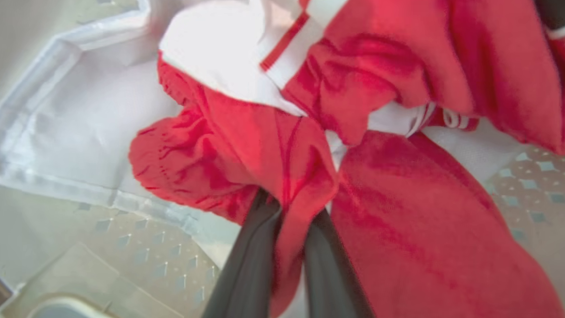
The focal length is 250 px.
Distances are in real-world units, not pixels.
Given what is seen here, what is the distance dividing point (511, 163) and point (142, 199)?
0.225 meters

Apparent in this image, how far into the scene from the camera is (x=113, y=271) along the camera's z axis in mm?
112

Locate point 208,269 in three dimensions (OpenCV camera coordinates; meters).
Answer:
(-0.044, 0.065, 0.146)

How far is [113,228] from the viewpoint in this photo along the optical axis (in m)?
0.122

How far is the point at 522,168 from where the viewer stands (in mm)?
143

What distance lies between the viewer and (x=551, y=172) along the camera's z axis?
12.8 cm

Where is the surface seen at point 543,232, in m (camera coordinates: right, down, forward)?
(0.132, 0.037, 0.118)

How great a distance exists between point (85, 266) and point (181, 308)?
4.8cm

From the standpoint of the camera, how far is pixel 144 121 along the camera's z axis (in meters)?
0.131

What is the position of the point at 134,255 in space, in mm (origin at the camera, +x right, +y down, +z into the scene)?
(-74, 49, 123)

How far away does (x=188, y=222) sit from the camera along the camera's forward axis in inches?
6.19

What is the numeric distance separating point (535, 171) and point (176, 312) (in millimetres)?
209

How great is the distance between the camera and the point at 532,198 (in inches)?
5.16

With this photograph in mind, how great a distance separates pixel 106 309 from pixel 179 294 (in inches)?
1.31

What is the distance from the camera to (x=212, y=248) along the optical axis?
0.156 m

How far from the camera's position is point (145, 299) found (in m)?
0.114
